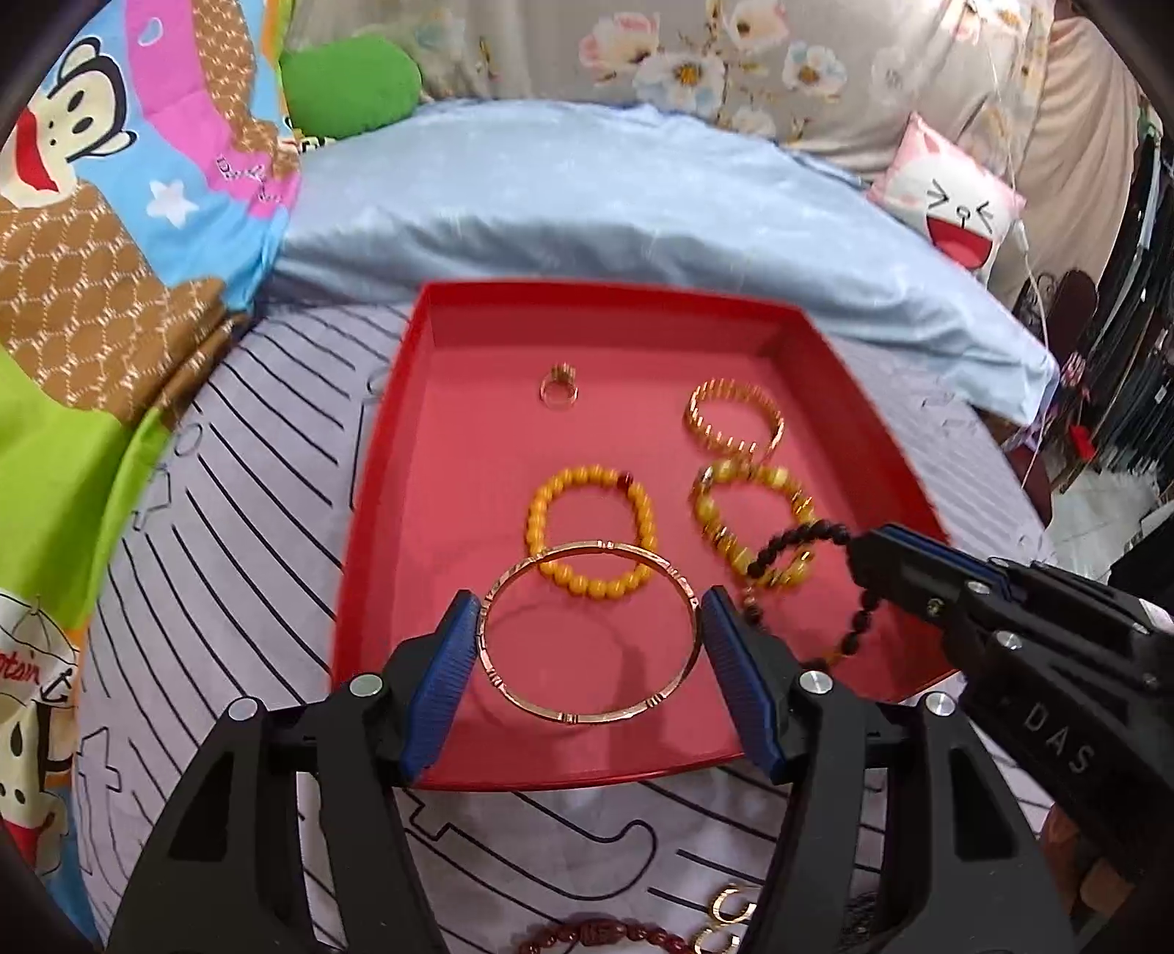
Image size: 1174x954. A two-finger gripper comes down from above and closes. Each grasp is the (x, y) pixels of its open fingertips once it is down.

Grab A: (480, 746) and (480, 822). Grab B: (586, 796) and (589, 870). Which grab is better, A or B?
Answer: A

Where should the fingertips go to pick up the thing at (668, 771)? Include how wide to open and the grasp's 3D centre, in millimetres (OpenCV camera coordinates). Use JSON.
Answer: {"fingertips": [[568, 742], [577, 818]], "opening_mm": 26, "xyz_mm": [-5, 95, 118]}

